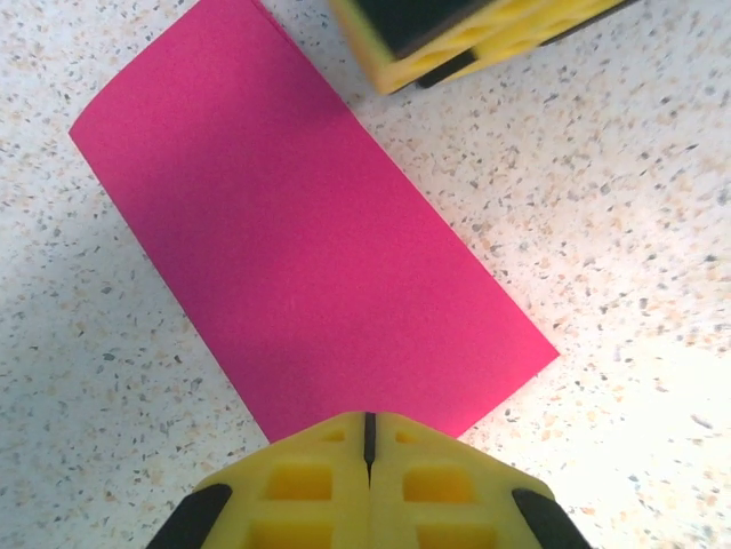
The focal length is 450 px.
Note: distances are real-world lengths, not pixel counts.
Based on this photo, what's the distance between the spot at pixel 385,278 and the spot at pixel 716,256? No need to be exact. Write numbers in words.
eleven centimetres

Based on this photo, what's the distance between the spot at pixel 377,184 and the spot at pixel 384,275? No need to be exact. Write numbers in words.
three centimetres

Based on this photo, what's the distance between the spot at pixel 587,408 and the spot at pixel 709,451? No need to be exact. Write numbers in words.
four centimetres

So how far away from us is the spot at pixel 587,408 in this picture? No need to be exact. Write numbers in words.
fifteen centimetres

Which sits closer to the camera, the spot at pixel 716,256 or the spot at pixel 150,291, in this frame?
the spot at pixel 716,256

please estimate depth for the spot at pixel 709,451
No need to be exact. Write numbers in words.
fourteen centimetres

